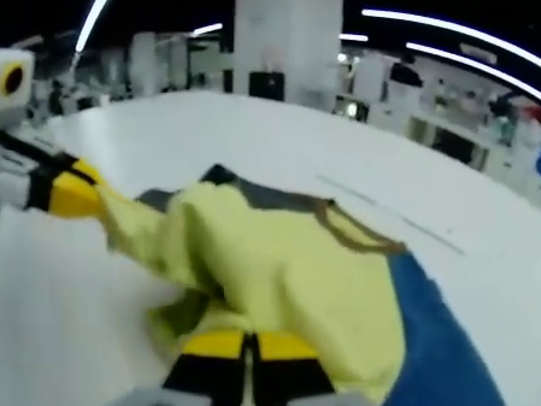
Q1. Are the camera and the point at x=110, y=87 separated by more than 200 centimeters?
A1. Yes

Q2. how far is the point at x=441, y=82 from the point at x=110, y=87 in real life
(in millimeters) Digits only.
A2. 7291

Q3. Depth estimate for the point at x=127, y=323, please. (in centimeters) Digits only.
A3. 17.1

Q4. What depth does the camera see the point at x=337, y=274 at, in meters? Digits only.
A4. 0.248

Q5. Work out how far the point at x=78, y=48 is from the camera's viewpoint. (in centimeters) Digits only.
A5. 344.1

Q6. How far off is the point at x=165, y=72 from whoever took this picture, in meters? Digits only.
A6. 4.838

